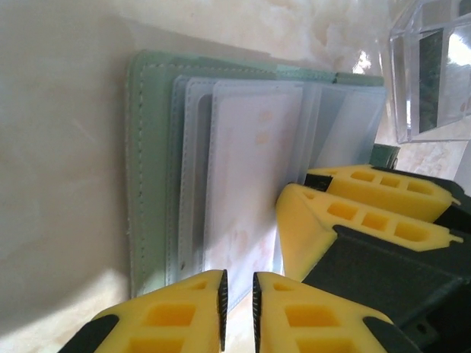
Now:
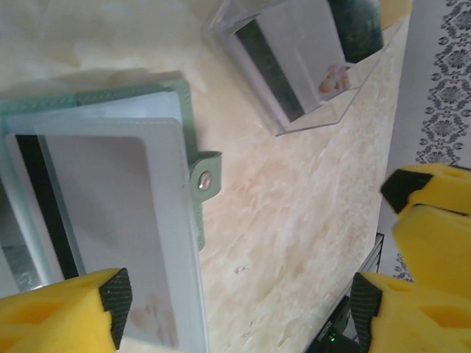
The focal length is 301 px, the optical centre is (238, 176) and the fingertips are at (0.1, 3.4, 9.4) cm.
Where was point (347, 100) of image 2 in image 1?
out of view
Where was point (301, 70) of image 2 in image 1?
[456, 85]
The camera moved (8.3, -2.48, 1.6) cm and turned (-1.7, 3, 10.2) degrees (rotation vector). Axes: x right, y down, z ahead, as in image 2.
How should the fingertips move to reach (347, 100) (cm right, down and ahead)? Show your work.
In image 1: out of view, so can't triangulate
Estimated depth ~ 21.2 cm
Right of the camera = (x - centre x) * depth / focal length = (347 - 238) * 21.2 / 301 = 7.7 cm
Down from the camera = (y - centre y) * depth / focal length = (100 - 176) * 21.2 / 301 = -5.4 cm
From the fingertips = (right, down, depth) - fingertips = (7.7, -5.4, 21.2) - (0.1, 3.4, 9.4) = (7.6, -8.8, 11.8) cm
Is that point where the fingertips would close? no
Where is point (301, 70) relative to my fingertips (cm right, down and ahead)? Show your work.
In image 1: (456, 85)
Lens distortion: small
With the camera's turn undone = (456, 85) rotated by (1.7, -3, -10.2) degrees = (416, 43)
Shift in x = 416 - 301 = 115 px
Pixels from centre = 416 - 238 = 178 px
Depth = (focal length * move right - pixels from centre * move ahead) / shift = (301 * 8.3 - 178 * 1.6) / 115 = (2498.3 - 284.8) / 115 = 2213.5 / 115 = 19.2 cm
Right of the camera = (x - centre x) * depth / focal length = (301 - 238) * 19.2 / 301 = 4.0 cm
Down from the camera = (y - centre y) * depth / focal length = (70 - 176) * 19.2 / 301 = -6.8 cm
From the fingertips = (right, down, depth) - fingertips = (4.0, -6.8, 19.2) - (0.1, 3.4, 9.4) = (3.9, -10.2, 9.8) cm
Is that point where the fingertips would close? no
